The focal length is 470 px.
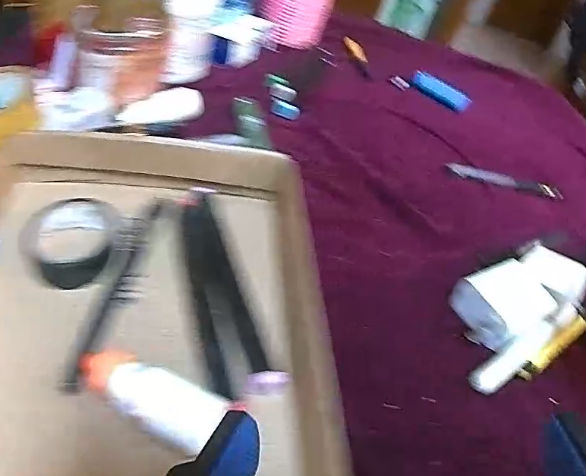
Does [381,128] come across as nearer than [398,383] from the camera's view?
No

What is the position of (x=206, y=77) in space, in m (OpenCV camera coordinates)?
(-0.095, -0.166, 0.463)

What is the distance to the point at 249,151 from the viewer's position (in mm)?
313

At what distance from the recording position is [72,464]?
17.8 cm

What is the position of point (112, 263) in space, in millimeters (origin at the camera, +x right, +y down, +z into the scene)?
(-107, 12, 260)

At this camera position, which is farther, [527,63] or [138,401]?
[527,63]

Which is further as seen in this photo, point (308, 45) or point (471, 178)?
point (308, 45)

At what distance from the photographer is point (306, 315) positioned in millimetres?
232

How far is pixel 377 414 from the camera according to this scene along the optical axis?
0.747ft

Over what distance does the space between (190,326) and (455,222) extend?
0.233 meters

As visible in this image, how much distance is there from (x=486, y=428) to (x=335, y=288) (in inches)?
4.88

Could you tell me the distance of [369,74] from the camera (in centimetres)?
56.1

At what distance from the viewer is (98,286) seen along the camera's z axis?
0.250m

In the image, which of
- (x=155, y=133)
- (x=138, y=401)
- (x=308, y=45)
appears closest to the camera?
(x=138, y=401)

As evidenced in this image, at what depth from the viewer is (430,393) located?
0.243 metres

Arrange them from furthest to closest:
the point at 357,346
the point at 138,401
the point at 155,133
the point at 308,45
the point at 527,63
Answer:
the point at 527,63, the point at 308,45, the point at 155,133, the point at 357,346, the point at 138,401

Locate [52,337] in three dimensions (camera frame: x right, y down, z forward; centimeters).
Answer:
(-13.1, 4.7, 22.2)

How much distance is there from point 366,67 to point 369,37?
0.439 feet

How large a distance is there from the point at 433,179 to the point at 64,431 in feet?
1.159

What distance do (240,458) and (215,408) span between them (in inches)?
3.76

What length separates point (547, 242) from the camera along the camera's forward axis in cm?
37.0

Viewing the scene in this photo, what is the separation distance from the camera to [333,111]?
461 millimetres

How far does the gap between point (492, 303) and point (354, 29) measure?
552 millimetres
